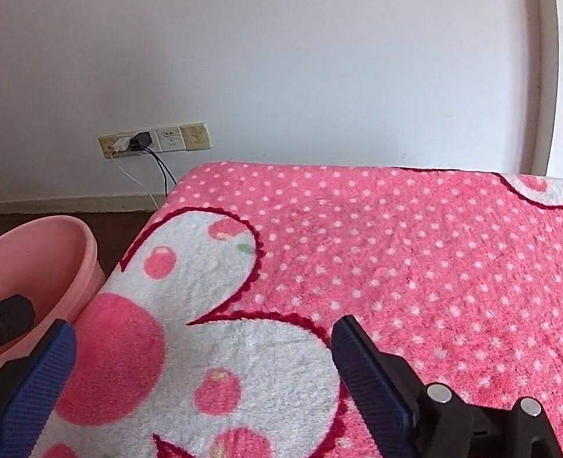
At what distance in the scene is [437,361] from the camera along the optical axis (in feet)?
0.63

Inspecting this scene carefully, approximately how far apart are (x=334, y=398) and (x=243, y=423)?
0.174 feet

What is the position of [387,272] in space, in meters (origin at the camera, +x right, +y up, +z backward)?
(0.078, -0.031, -0.254)

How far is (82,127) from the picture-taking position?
1.11 meters

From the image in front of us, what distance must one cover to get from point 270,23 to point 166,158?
1.858 feet

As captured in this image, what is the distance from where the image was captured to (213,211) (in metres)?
0.33

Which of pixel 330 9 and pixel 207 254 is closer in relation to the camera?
pixel 207 254

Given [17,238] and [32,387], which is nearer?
[32,387]

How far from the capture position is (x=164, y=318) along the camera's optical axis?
24.9 cm

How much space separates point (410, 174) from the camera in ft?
1.05

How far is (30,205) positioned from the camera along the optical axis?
1.46m

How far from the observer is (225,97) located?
957 millimetres

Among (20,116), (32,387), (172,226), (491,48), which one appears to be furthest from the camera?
(20,116)

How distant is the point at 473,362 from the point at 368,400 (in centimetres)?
13.6

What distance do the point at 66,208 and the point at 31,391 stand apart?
63.86 inches

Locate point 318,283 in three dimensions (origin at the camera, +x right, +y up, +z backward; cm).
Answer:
(2.7, -3.9, -25.7)

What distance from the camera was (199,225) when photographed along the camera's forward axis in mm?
320

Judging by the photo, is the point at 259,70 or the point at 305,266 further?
the point at 259,70

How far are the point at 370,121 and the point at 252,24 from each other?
1.300 feet

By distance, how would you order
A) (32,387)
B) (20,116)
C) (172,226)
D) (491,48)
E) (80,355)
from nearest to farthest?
1. (32,387)
2. (80,355)
3. (172,226)
4. (491,48)
5. (20,116)

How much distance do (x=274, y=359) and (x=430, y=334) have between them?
10.1 cm

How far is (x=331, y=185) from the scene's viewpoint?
13.27 inches

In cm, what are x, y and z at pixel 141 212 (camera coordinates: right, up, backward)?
(-53.8, 6.6, -131.2)
